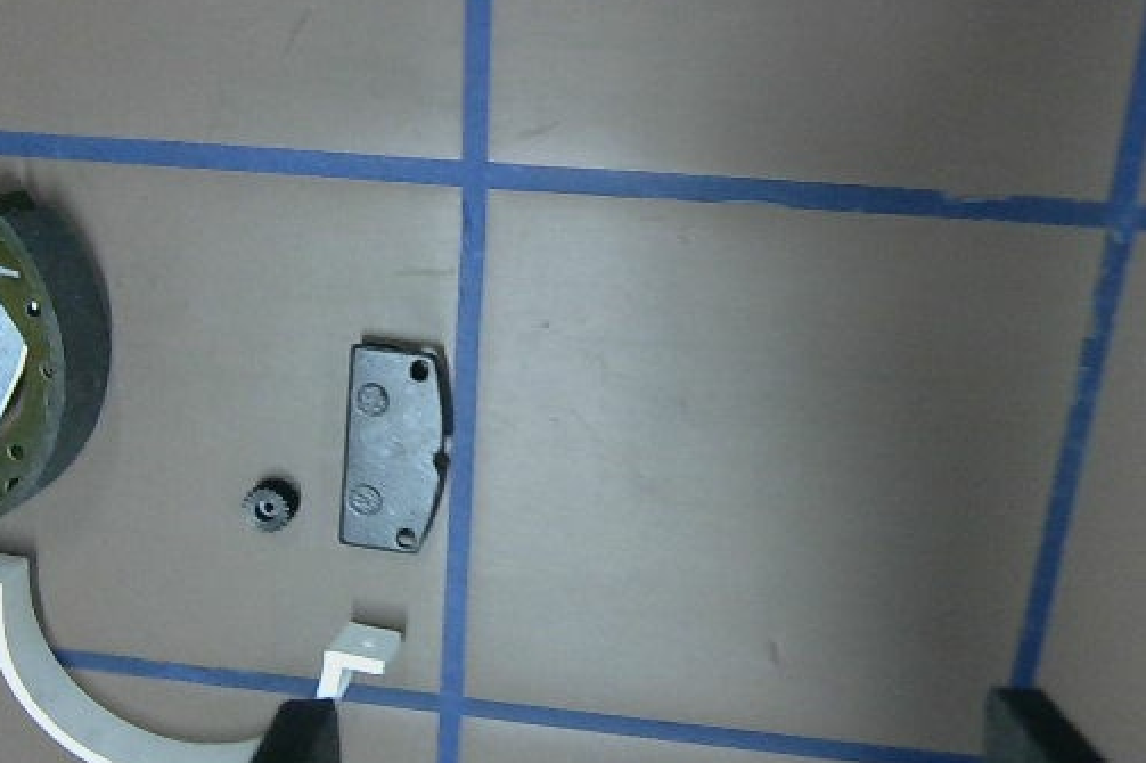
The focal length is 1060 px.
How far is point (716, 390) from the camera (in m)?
0.422
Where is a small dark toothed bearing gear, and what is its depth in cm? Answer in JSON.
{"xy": [272, 502], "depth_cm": 44.6}
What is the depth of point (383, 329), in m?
0.431
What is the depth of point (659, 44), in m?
0.388
